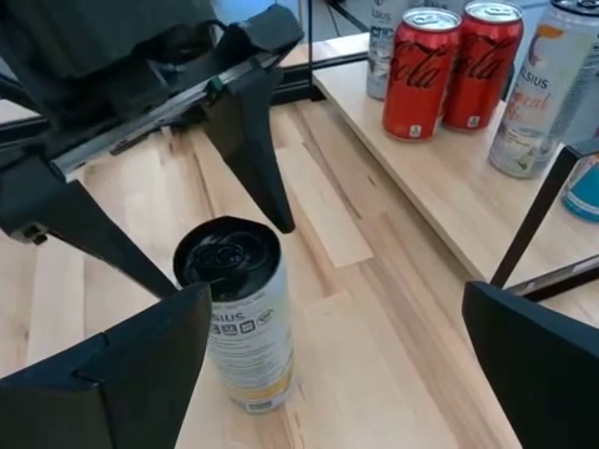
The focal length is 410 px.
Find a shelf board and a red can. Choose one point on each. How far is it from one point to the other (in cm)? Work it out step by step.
Shelf board: pixel (472, 201), depth ≈ 38.7 cm
Red can: pixel (427, 31), depth ≈ 36.5 cm
Offset in the image plane ≈ 16.1 cm
Depth offset = 38.7 - 36.5 = 2.2 cm
Distance = sqrt(offset in the image plane^2 + depth offset^2) = sqrt(16.1^2 + 2.2^2) = 16.2 cm
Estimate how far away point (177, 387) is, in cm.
8.4
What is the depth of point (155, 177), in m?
0.49
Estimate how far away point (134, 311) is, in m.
0.36
